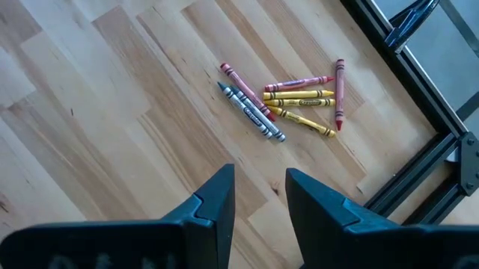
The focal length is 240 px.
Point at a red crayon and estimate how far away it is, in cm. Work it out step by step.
Position in the image: (225, 66)
Endpoints: (222, 64), (274, 120)
Span in the image = sqrt((274 - 222)^2 + (120 - 64)^2) = 76 px
True span: about 9.1 cm
Distance from the camera = focal length * true span / span in the image = 240 * 9.1 / 76 = 28.7 cm
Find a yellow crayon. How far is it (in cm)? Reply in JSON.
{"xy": [325, 131], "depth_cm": 30.1}
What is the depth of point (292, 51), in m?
0.309
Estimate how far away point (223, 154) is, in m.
0.286
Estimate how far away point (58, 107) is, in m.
0.260
